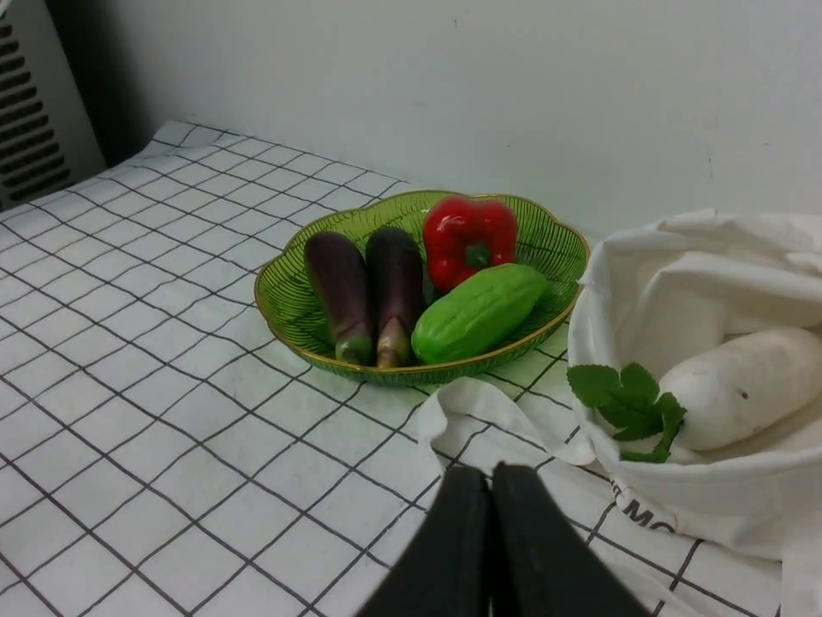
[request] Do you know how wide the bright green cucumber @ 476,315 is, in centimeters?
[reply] Approx. 4.5 centimeters
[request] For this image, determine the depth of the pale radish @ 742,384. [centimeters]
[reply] Approx. 41.7 centimeters
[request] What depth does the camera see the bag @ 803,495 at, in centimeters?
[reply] Approx. 37.1 centimeters
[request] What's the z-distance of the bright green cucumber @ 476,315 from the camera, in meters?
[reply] Approx. 0.492 meters
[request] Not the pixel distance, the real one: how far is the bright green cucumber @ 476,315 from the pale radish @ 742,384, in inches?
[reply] Approx. 6.4 inches
